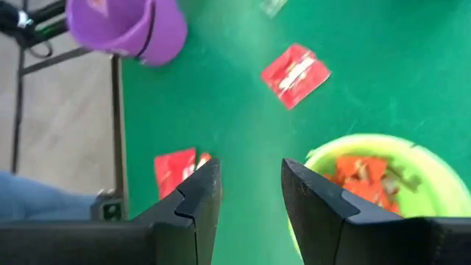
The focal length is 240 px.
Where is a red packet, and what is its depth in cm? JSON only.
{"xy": [296, 73], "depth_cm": 35.9}
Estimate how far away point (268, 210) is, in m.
0.348
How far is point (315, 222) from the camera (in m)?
0.074
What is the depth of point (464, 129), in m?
0.293
